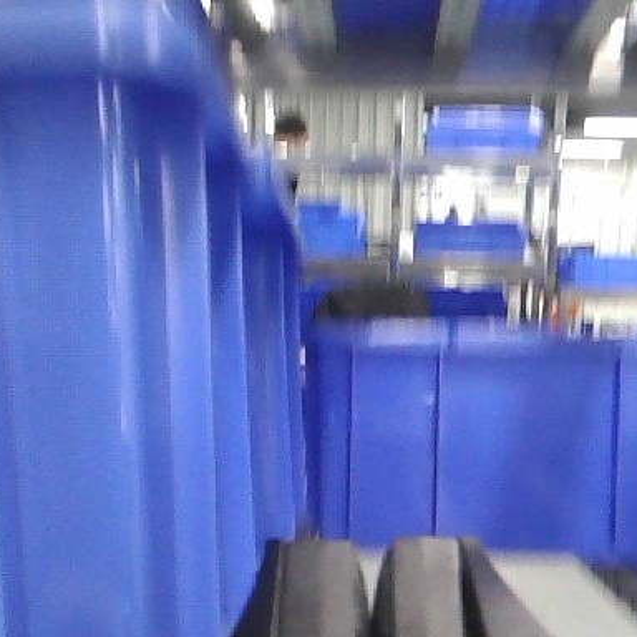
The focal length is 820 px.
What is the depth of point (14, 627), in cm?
19.0
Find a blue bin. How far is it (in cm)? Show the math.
Pixel: (516, 438)
Endpoints: (513, 547), (529, 331)
Size in the image = √((529 - 513)² + (547 - 331)²) = 217 px
True size ≈ 15.7 cm
Distance = focal length · true size / size in the image = 820 · 15.7 / 217 = 59.3 cm
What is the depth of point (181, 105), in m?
0.20
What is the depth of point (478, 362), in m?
0.58
